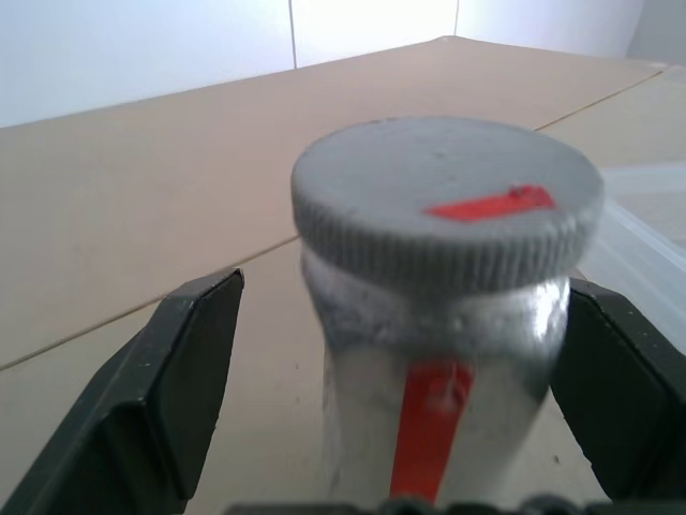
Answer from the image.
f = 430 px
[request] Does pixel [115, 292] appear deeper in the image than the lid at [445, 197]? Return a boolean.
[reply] true
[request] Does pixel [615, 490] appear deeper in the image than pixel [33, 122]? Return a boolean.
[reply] false
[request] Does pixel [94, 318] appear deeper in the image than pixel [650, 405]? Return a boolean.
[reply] true
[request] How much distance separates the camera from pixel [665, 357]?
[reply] In this image, the depth of pixel [665, 357] is roughly 6.4 cm.
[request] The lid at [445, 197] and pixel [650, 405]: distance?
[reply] distance from the lid at [445, 197] to pixel [650, 405] is roughly 4.4 cm
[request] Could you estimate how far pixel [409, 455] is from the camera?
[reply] The estimated depth of pixel [409, 455] from the camera is 6.9 cm.
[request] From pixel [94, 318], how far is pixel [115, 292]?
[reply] Going straight from pixel [94, 318] to pixel [115, 292] covers 1.8 cm.
